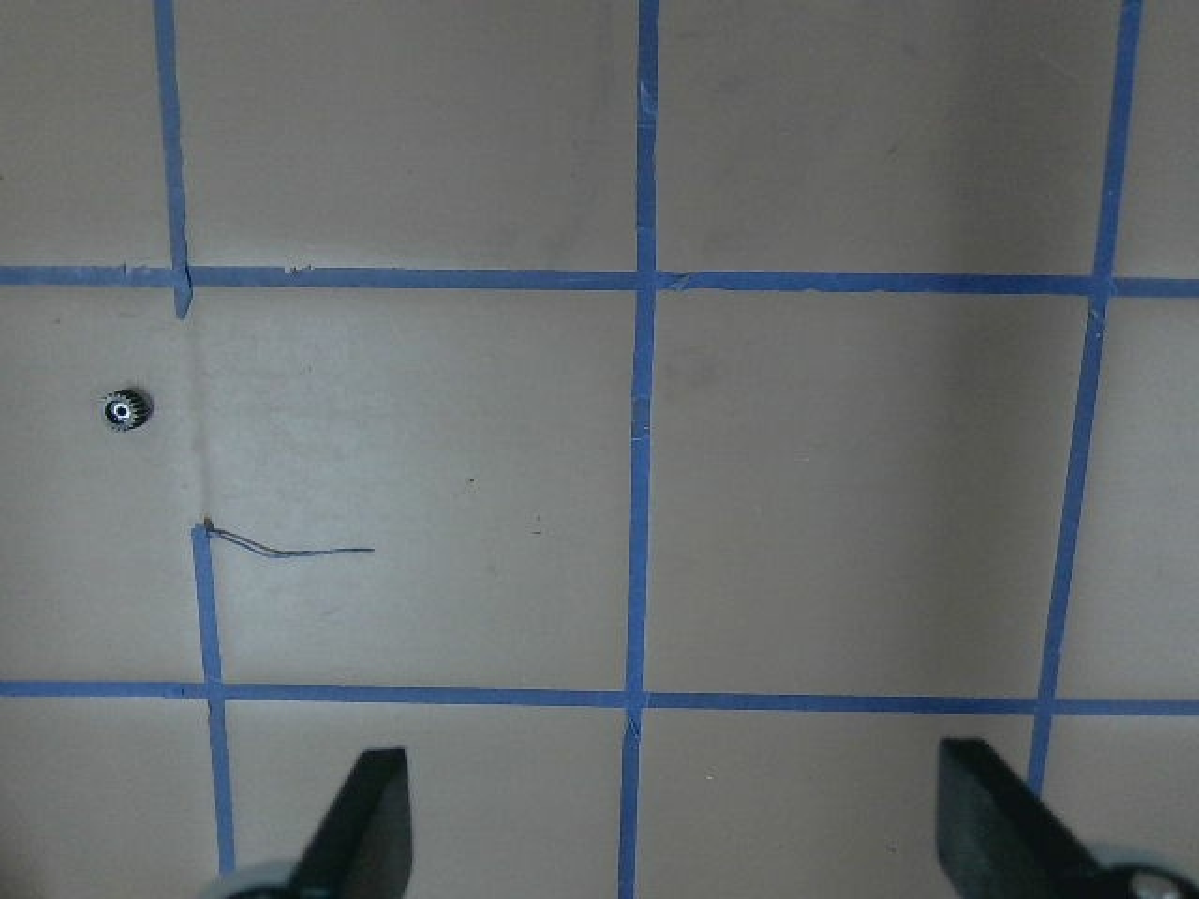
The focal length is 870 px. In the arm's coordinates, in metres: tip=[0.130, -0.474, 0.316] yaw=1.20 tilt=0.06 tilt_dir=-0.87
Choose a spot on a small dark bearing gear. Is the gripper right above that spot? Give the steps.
Small dark bearing gear: at (126, 407)
Where the gripper would land: (642, 470)
Error right in the image ≈ -0.279 m
Error up in the image ≈ 0.042 m
Image right, in the arm's axes = (cos(yaw), sin(yaw)) = (cos(1.20), sin(1.20)) = (0.362, 0.932)
Image up, in the arm's axes = (-sin(yaw), cos(yaw)) = (-0.932, 0.362)
Move = error right · image right + error up · image up = -0.279 · (0.362, 0.932) + 0.042 · (-0.932, 0.362) = (-0.140, -0.245) m
Goal = tip + move = (0.130, -0.474) + (-0.140, -0.245) = (-0.010, -0.719) m
Length of the move = √((-0.140)² + (-0.245)²) = 0.282 m
Lined up (within 0.02 m)? 0.282 ≥ 0.02, so no
